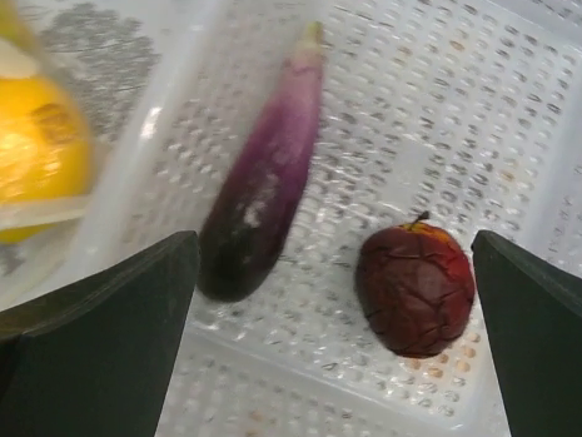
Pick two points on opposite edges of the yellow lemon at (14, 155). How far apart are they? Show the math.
Actual span ≈ 5.9 cm
Edges: (4, 78), (20, 202)
Apparent span = √((20 − 4)² + (202 − 78)²) = 125 px
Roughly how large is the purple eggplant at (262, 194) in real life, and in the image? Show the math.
Actual span ≈ 14.3 cm
Edges: (214, 298), (322, 68)
Apparent span = √((322 − 214)² + (298 − 68)²) = 254 px
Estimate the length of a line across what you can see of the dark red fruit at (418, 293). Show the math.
Actual span ≈ 6.8 cm
Edges: (393, 227), (441, 351)
Apparent span = √((441 − 393)² + (351 − 227)²) = 133 px
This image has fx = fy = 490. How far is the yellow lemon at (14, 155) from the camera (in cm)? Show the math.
Distance from the camera = focal length × actual span ÷ apparent span = 490 × 5.9 ÷ 125 = 23.1 cm
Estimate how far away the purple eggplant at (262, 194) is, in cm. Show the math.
Distance from the camera = focal length × actual span ÷ apparent span = 490 × 14.3 ÷ 254 = 27.6 cm
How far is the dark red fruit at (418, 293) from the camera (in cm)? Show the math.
Distance from the camera = focal length × actual span ÷ apparent span = 490 × 6.8 ÷ 133 = 25.1 cm
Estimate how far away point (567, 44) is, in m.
0.33
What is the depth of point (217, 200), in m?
0.27
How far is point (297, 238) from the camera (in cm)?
29.8
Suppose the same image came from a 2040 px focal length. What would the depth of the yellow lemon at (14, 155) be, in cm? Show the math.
Distance from the camera = focal length × actual span ÷ apparent span = 2040 × 5.9 ÷ 125 = 96.3 cm
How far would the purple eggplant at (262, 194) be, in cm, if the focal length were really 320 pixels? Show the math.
Distance from the camera = focal length × actual span ÷ apparent span = 320 × 14.3 ÷ 254 = 18.0 cm
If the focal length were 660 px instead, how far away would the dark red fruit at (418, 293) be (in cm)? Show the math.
Distance from the camera = focal length × actual span ÷ apparent span = 660 × 6.8 ÷ 133 = 33.7 cm
